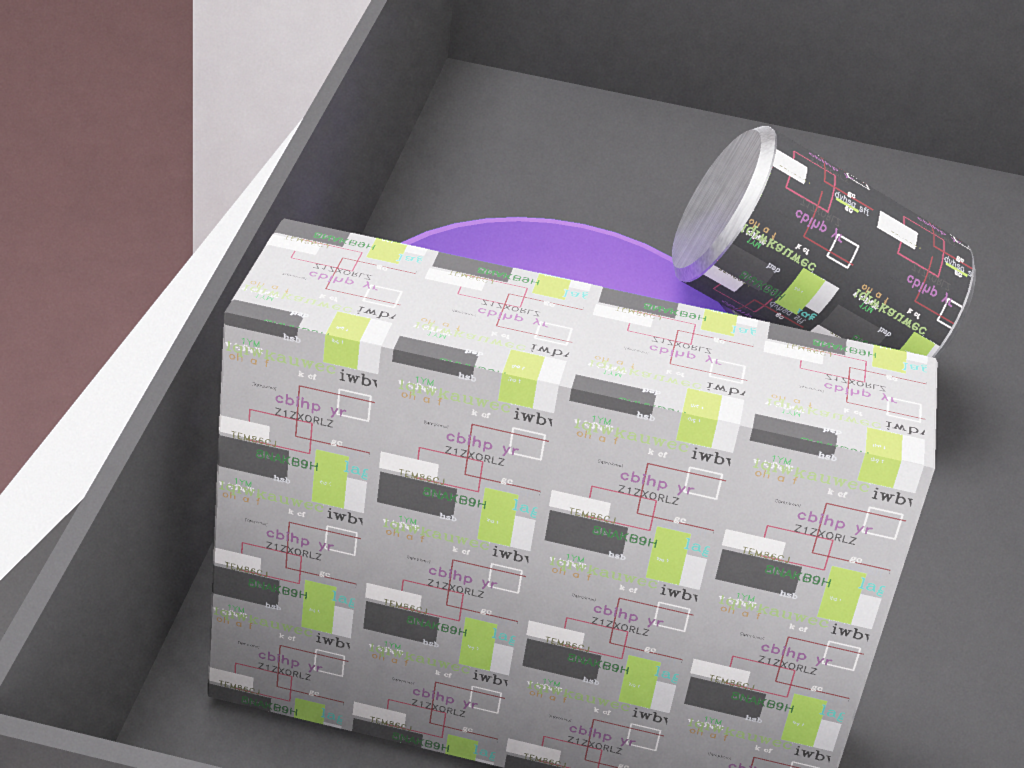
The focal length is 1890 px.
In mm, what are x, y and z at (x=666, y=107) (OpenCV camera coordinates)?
(84, -150, 1024)

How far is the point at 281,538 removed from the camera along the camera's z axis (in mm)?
623

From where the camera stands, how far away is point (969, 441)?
83.5cm

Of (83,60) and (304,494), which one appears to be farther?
(83,60)

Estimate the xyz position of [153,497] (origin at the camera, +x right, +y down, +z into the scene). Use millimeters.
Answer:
(-121, 38, 637)

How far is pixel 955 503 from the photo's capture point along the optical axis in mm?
802

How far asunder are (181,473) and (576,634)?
154 millimetres

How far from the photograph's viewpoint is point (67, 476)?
0.762 metres

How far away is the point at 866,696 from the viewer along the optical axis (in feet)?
2.337

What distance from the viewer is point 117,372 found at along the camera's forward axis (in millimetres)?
814

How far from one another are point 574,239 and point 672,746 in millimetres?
279

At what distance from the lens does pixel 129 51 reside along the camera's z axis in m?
2.781

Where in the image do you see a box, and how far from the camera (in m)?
[552, 512], 0.595 m

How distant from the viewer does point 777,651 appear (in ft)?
1.994

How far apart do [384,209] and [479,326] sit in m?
0.345

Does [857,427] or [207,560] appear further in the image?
[207,560]

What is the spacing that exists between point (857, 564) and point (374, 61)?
370 millimetres

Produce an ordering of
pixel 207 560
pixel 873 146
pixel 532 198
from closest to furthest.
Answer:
1. pixel 207 560
2. pixel 532 198
3. pixel 873 146
